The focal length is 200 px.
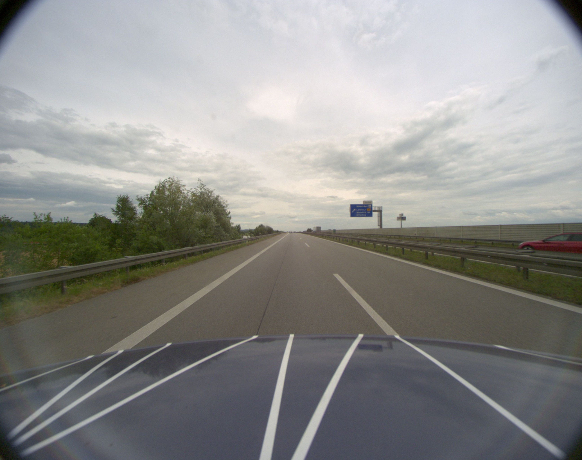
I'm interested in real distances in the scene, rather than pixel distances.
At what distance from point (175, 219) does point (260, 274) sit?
1049cm

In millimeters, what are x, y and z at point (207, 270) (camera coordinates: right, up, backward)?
(-3663, -1651, -8855)

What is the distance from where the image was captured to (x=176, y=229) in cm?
1462

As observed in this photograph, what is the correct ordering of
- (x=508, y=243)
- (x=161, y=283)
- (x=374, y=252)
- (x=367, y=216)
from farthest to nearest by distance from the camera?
1. (x=367, y=216)
2. (x=508, y=243)
3. (x=374, y=252)
4. (x=161, y=283)

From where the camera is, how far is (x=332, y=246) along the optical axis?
65.2ft

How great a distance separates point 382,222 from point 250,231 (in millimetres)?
39321

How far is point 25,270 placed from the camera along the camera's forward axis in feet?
27.8

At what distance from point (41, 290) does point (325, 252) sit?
12602 millimetres

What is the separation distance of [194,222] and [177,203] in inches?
70.2

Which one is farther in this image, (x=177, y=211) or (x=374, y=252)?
(x=177, y=211)

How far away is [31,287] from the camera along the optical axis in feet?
14.3

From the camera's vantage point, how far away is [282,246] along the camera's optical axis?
20.4 meters

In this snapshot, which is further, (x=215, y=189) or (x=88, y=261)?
(x=215, y=189)

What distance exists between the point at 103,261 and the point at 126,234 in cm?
837

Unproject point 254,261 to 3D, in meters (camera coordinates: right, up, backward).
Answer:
(-2.03, -1.59, -11.15)

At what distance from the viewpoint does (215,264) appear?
34.8ft

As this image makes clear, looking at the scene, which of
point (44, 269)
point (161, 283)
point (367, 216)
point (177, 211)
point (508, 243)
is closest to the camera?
point (161, 283)

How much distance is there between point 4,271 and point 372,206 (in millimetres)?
58121

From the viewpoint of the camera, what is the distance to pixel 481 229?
77.4ft

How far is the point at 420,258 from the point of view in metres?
10.5

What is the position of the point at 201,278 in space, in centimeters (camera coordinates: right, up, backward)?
(-328, -166, -737)

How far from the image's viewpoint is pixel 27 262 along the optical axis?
9216mm
